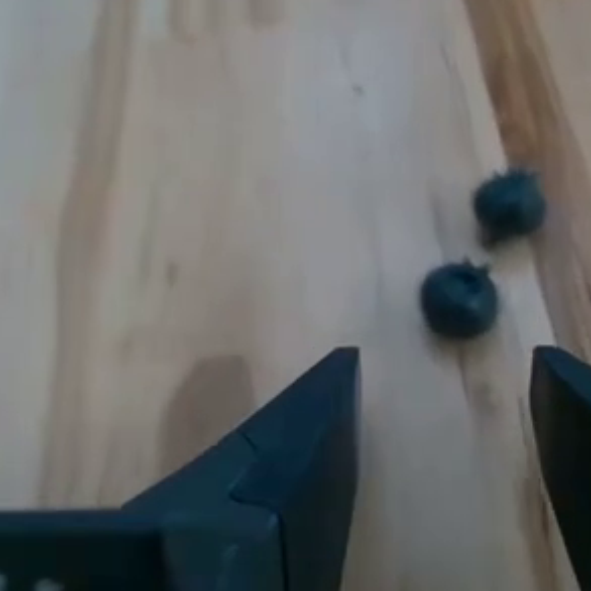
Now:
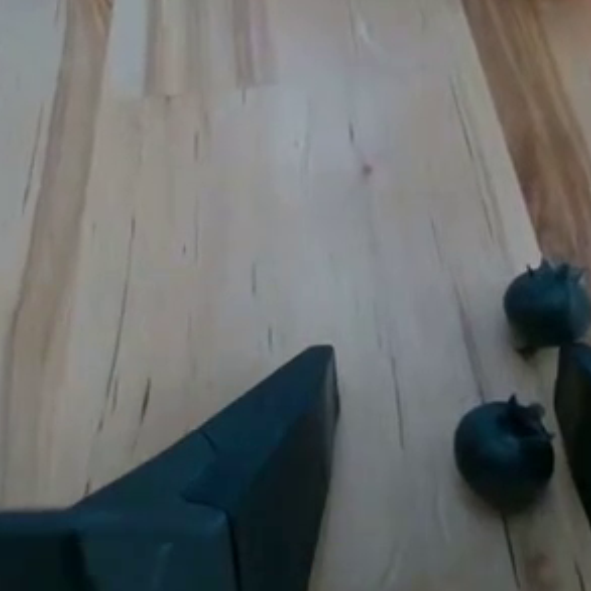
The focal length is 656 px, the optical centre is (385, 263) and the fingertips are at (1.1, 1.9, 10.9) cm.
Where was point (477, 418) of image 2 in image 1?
[439, 274]
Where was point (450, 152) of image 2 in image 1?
[431, 72]
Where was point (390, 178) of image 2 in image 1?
[378, 97]
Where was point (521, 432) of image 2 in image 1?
[474, 287]
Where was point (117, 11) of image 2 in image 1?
out of view
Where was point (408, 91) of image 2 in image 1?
[396, 23]
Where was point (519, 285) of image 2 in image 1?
[485, 188]
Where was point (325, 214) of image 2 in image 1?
[323, 133]
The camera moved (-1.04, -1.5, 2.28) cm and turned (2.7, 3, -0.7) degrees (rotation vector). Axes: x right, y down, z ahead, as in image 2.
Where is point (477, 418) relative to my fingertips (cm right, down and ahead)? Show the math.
In image 1: (439, 274)
Lens distortion: small
Without the rotation = (439, 274) rotated by (-2.7, -3, 0.7) degrees = (404, 305)
Parallax in y = 305 - 418 = -113 px
Pixels from centre = 305 - 263 = 42 px
Depth = (focal length × move down - pixels from centre × move ahead) / parallax = (656 × (-1.5) - 42 × 2.28) / (-113) = (-984 - 95.76) / (-113) = -1079.76 / (-113) = 9.6 cm
Right of the camera = (x - centre x) × depth / focal length = (477 - 385) × 9.6 / 656 = 1.3 cm
Down from the camera = (y - centre y) × depth / focal length = (418 - 263) × 9.6 / 656 = 2.3 cm
Offset = (right, down, depth) - fingertips = (1.3, 2.3, 9.6) - (1.1, 1.9, 10.9) = (0.2, 0.4, -1.3) cm
Between the fingers? yes
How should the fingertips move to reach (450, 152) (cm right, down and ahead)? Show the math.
In image 1: (431, 72)
Lens distortion: small
Without the rotation = (431, 72) rotated by (-2.7, -3, 0.7) degrees = (398, 106)
Parallax in x = 398 - 450 = -52 px
Pixels from centre = 398 - 385 = 13 px
Depth = (focal length × move right - pixels from centre × move ahead) / parallax = (656 × (-1.04) - 13 × 2.28) / (-52) = (-682.24 - 29.64) / (-52) = -711.88 / (-52) = 13.7 cm
Right of the camera = (x - centre x) × depth / focal length = (450 - 385) × 13.7 / 656 = 1.4 cm
Down from the camera = (y - centre y) × depth / focal length = (152 - 263) × 13.7 / 656 = -2.3 cm
Offset = (right, down, depth) - fingertips = (1.4, -2.3, 13.7) - (1.1, 1.9, 10.9) = (0.3, -4.2, 2.8) cm
Between the fingers? no
